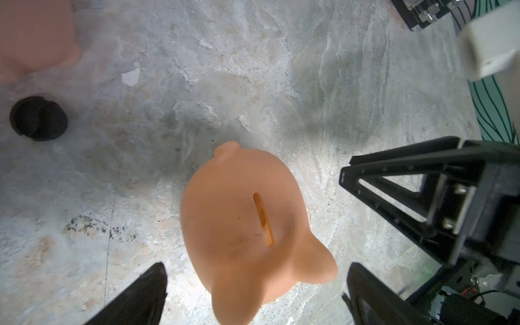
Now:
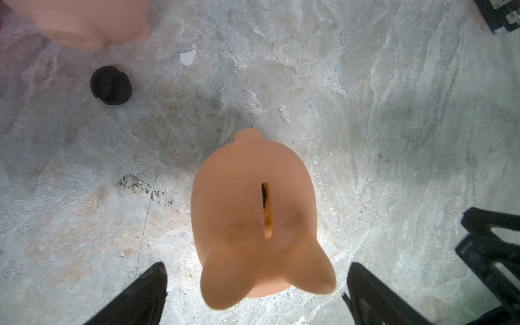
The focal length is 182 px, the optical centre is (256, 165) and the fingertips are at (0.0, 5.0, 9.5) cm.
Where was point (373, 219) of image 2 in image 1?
[340, 208]
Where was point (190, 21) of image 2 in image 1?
[128, 38]
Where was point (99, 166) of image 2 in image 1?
[37, 213]
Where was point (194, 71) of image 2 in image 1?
[141, 91]
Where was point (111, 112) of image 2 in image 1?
[44, 149]
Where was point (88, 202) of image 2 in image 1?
[28, 258]
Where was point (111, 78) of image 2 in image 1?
[38, 110]
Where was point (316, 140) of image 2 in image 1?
[278, 145]
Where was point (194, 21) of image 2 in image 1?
[132, 38]
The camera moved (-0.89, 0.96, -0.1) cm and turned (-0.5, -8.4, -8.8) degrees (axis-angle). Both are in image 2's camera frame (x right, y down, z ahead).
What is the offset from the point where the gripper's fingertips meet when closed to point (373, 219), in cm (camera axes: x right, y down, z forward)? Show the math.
Same point in image 1: (340, 208)
Lens distortion: small
Without the rotation = (340, 208) rotated by (0.5, 8.4, 8.8) degrees = (366, 225)
Disparity in x = 366 - 373 = -7 px, too small to triangulate
Estimated depth ≈ 24.1 cm
Right of the camera ≈ 15.6 cm
Down from the camera ≈ 6.6 cm
From the fingertips = (right, down, depth) - fingertips = (15.6, 6.6, 24.1) - (0.0, 5.0, 9.5) = (15.6, 1.6, 14.6) cm
Would closing now pinch that exact spot? no
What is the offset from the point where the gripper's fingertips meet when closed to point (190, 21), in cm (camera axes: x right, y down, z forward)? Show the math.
Same point in image 1: (128, 38)
Lens distortion: small, but non-square pixels can throw off triangulation
Estimated depth ≈ 20.2 cm
Right of the camera ≈ -7.2 cm
Down from the camera ≈ -15.1 cm
From the fingertips = (right, down, depth) - fingertips = (-7.2, -15.1, 20.2) - (0.0, 5.0, 9.5) = (-7.2, -20.1, 10.7) cm
Would closing now pinch that exact spot? no
